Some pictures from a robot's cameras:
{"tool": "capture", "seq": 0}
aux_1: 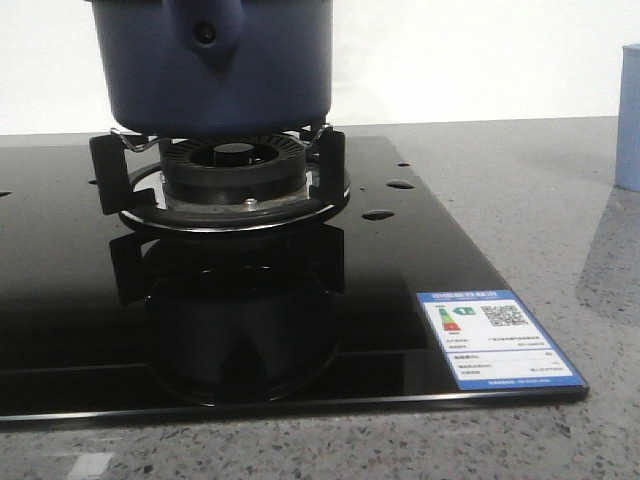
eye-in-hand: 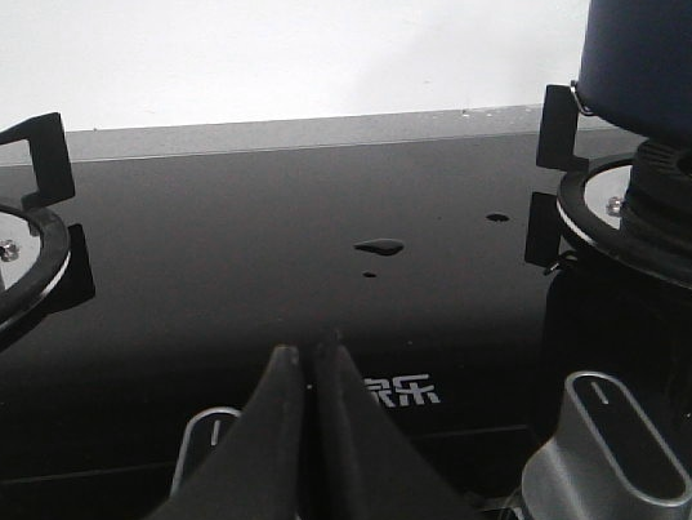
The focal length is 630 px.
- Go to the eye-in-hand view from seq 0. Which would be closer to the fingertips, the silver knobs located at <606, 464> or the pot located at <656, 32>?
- The silver knobs
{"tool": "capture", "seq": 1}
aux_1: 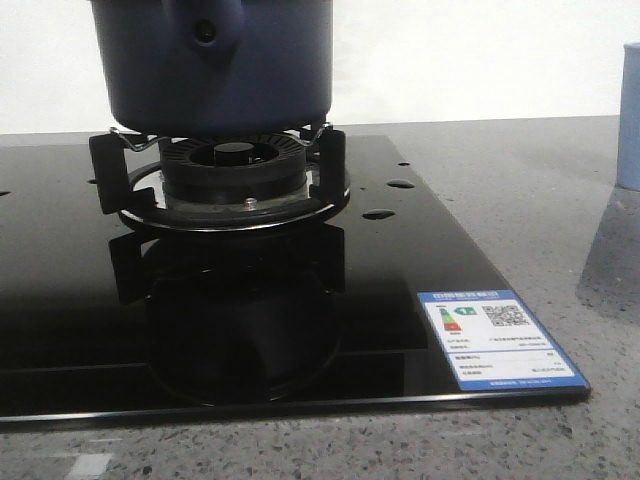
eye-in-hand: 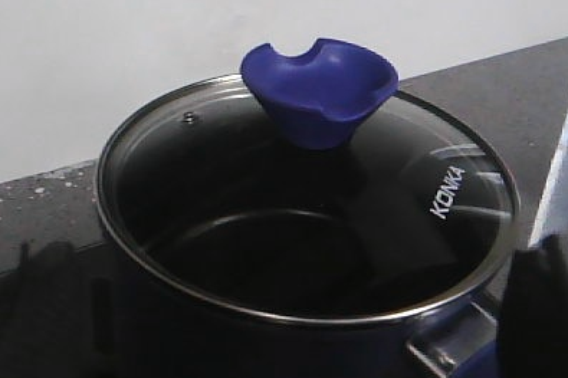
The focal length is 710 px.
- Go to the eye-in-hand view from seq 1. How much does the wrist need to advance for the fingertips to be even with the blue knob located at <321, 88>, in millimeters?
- ~164 mm
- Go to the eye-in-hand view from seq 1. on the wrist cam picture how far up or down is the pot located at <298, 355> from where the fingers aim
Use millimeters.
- Down by 90 mm
